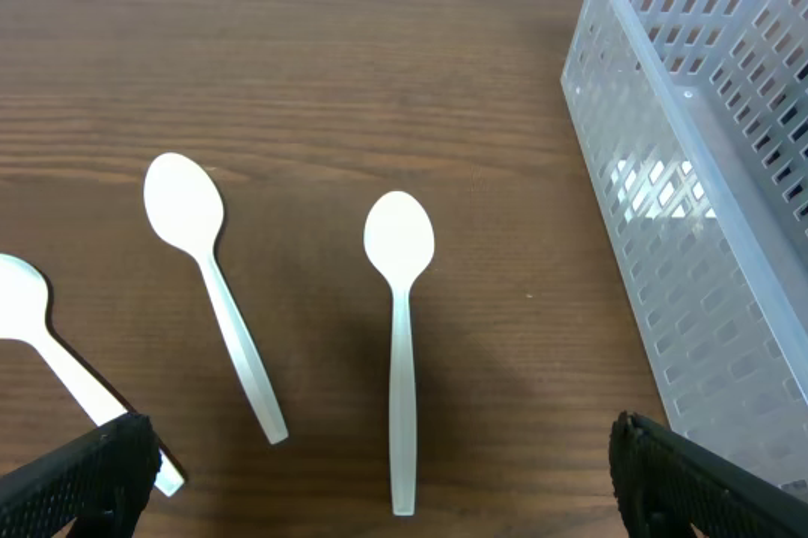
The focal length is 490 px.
### Gripper's trailing side when heading for the white utensil at (183, 201), camera view: right or left?
Right.

### If this photo were flipped top to bottom, would the white utensil at (183, 201) appear to the left or right of the white spoon at (0, 289)?
Right.

### Suppose I mirror this picture across its horizontal axis. Would the white spoon at (0, 289) then appear on the left or right?
Left.

### Once the picture is rotated 180 degrees, which would have the larger top-origin y pixel value, the white utensil at (183, 201) or the white spoon at (0, 289)?
The white utensil.

### Picture a shutter sliding down over the image from the top. Which gets covered first: the white utensil at (183, 201) or the white spoon at (0, 289)?
The white utensil.

